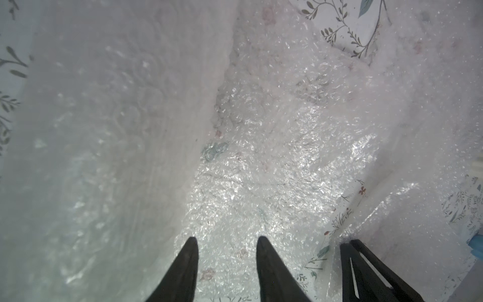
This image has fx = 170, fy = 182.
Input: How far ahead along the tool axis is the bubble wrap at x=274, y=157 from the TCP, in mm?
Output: ~88 millimeters
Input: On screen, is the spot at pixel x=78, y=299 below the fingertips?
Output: Yes
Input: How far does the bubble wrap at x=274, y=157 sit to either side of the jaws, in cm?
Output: Right: 4.5 centimeters
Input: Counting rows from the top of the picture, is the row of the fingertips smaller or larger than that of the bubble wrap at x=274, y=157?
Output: Larger
